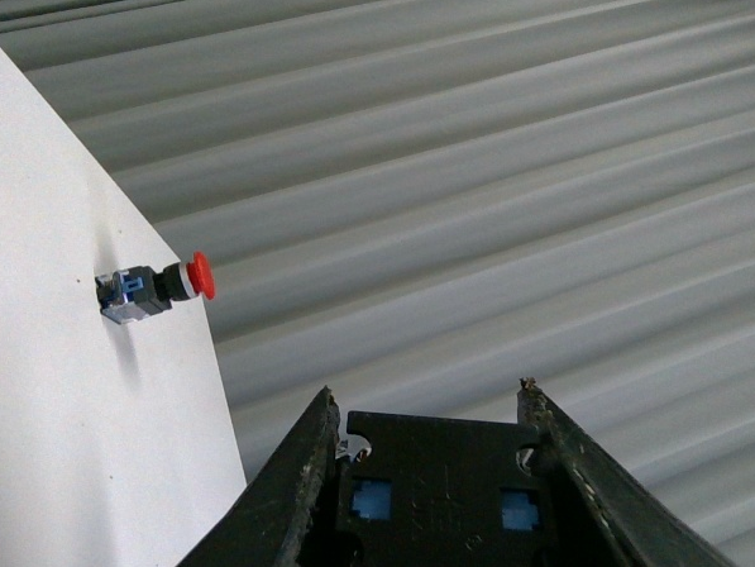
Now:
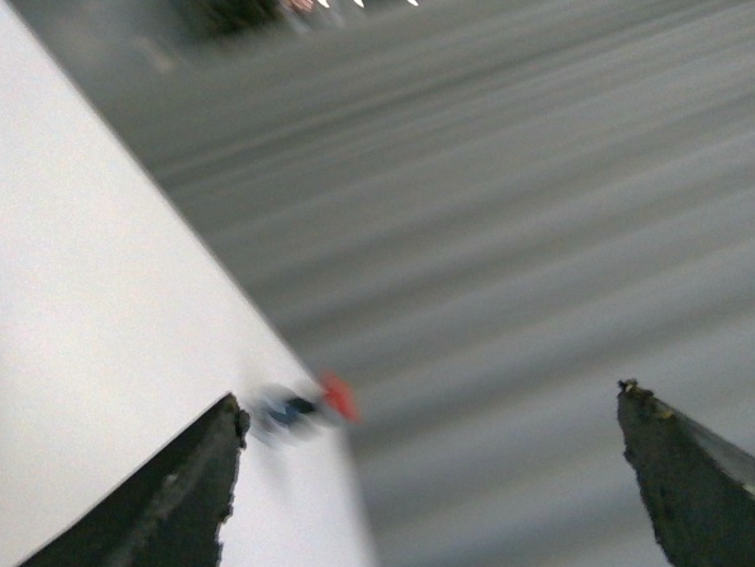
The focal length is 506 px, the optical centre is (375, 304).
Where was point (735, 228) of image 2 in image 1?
[624, 147]
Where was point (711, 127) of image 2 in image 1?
[618, 41]
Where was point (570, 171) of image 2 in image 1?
[482, 70]
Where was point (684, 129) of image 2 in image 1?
[594, 40]
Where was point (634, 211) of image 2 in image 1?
[538, 121]
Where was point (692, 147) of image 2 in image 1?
[598, 60]
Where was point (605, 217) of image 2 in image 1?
[510, 123]
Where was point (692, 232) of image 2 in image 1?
[587, 147]
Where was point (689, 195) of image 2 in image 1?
[590, 109]
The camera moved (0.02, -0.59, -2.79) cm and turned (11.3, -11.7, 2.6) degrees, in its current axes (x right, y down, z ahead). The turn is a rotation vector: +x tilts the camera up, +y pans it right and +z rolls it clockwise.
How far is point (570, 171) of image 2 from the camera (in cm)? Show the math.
In image 1: (482, 70)
Lens distortion: small
Without the rotation = (482, 70) rotated by (-11.3, 11.7, -2.6) degrees = (576, 165)
Disparity in x = 576 − 570 = 6 px, too small to triangulate
Depth by eye ≈ 104.4 cm
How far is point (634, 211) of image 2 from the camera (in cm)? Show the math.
In image 1: (538, 121)
Lens distortion: small
Without the rotation = (538, 121) rotated by (-11.3, 11.7, -2.6) degrees = (642, 207)
Disparity in x = 642 − 634 = 8 px, too small to triangulate
Depth by eye ≈ 100.8 cm
